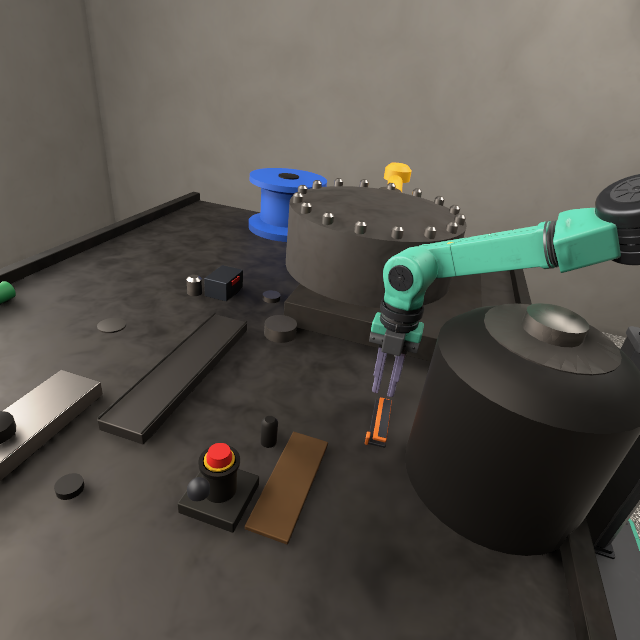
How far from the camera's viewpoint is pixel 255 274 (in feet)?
3.969

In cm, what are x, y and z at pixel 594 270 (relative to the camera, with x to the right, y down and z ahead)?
(168.7, -30.4, 268.5)

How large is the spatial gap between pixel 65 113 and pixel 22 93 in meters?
0.321

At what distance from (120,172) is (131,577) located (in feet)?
11.382

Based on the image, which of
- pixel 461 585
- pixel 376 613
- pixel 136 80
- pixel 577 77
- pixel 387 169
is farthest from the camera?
pixel 136 80

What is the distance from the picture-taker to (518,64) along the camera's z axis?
2326 mm

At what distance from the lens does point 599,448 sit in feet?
1.545

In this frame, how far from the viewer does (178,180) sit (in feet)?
10.665

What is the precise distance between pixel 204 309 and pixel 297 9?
2.311 meters

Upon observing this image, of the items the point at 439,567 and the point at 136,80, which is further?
the point at 136,80

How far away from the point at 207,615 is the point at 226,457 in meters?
0.164

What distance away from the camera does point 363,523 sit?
0.586 m

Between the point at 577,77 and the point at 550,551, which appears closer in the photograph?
the point at 550,551

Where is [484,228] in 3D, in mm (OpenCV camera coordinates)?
(1040, -579, 2763)

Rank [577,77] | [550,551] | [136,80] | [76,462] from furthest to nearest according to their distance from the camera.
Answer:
[136,80] > [577,77] > [76,462] > [550,551]

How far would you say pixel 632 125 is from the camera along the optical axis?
7.554 feet

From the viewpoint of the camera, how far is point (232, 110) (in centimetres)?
289.1

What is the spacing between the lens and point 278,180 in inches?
55.54

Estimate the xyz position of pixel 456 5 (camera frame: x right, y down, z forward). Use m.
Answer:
(0.715, -1.647, 2.289)

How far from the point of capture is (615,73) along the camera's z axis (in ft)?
7.301

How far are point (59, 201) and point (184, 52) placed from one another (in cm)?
131.6

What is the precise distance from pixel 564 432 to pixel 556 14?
2561 mm

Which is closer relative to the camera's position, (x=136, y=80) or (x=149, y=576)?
(x=149, y=576)
